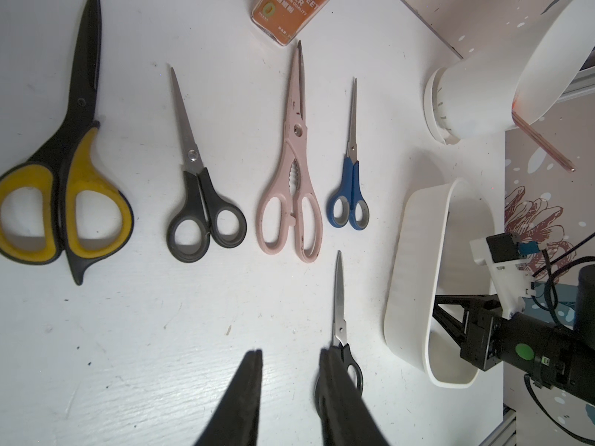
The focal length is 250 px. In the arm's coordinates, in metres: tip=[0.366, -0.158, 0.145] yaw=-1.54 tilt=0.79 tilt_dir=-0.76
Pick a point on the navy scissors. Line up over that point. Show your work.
Navy scissors: pixel (347, 194)
Where the gripper would land: (197, 292)
Error right in the image ≈ 0.161 m
Error up in the image ≈ 0.086 m
Image right, in the arm's axes = (cos(yaw), sin(yaw)) = (cos(-1.54), sin(-1.54)) = (0.031, -1.000)
Image up, in the arm's axes = (-sin(yaw), cos(yaw)) = (1.000, 0.031)
Move = error right × image right + error up × image up = 0.161 × (0.031, -1.000) + 0.086 × (1.000, 0.031) = (0.091, -0.158) m
Goal = tip + move = (0.366, -0.158) + (0.091, -0.158) = (0.457, -0.316) m
Distance to move = √(0.091² + (-0.158)²) = 0.182 m
Already lined up (within 0.02 m)? 0.182 ≥ 0.02, so no
